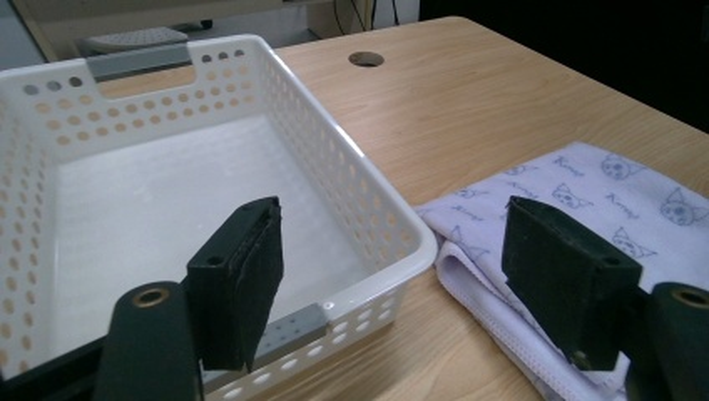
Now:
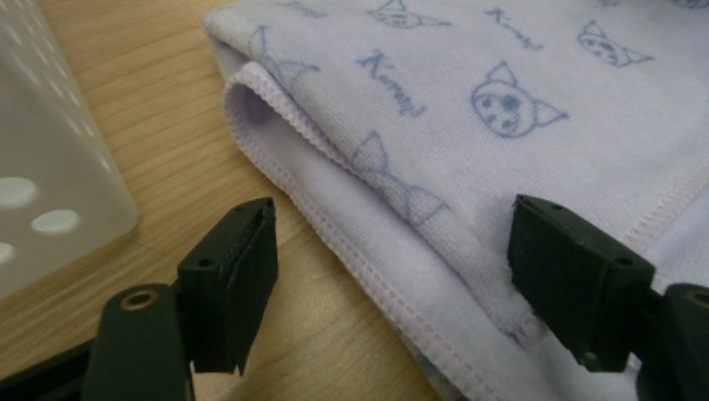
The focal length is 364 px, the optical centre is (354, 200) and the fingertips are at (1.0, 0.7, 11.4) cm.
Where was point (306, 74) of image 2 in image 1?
[484, 254]
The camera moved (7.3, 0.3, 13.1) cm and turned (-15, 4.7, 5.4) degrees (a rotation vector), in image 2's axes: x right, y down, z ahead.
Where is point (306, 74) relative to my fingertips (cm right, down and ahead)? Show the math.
Same point in image 1: (484, 254)
Lens distortion: small
Without the rotation = (484, 254) rotated by (15, -4.7, -5.4) degrees = (451, 147)
Shift in x = 451 - 306 = 145 px
Pixels from centre = 451 - 354 = 97 px
Depth = (focal length × move right - pixels from centre × move ahead) / shift = (364 × 7.3 - 97 × 13.1) / 145 = (2657.2 - 1270.7) / 145 = 1386.5 / 145 = 9.6 cm
Right of the camera = (x - centre x) × depth / focal length = (306 - 354) × 9.6 / 364 = -1.3 cm
Down from the camera = (y - centre y) × depth / focal length = (74 - 200) × 9.6 / 364 = -3.3 cm
From the fingertips = (right, down, depth) - fingertips = (-1.3, -3.3, 9.6) - (1.0, 0.7, 11.4) = (-2.3, -4.0, -1.8) cm
Would closing now pinch that exact spot? no
